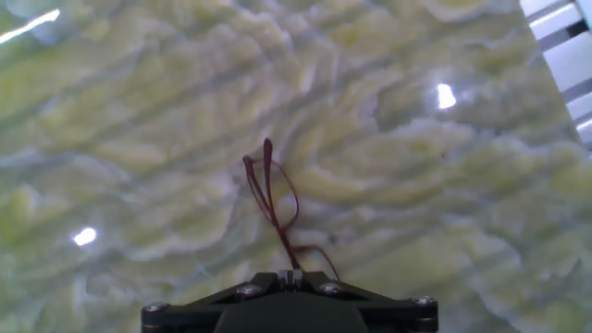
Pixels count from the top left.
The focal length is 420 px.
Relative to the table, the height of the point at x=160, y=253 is 0 cm.
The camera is 30 cm above the table.
